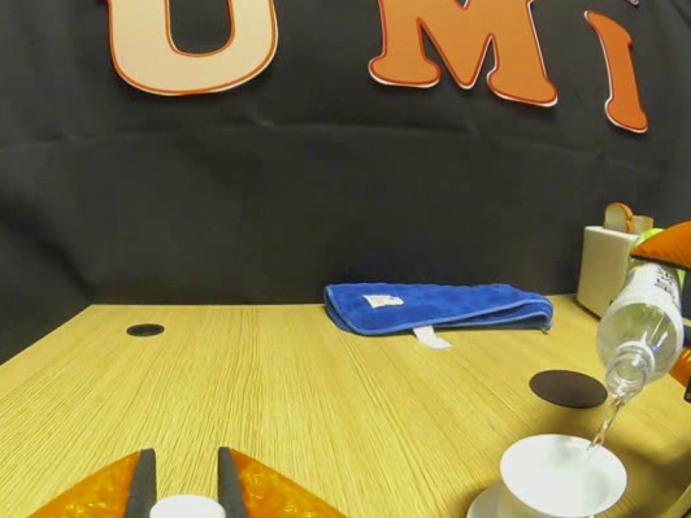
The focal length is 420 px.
Question: The point at (424, 407) to the point at (220, 20), how far, in centimetres? Leave out the unit.
Answer: 68.2

Question: Does the point at (424, 407) fall at a range of less than 21 cm from the camera? Yes or no?
Answer: No

Question: closest to cam between the point at (204, 362) and the point at (363, 473)?
Answer: point at (363, 473)

Question: what is distance of the point at (220, 20) to the camera
Measure in centimetres. Leave out the unit.
Answer: 56.5

Question: Estimate depth: the point at (30, 0). Measure in centimetres. Leave out the unit.
Answer: 44.9

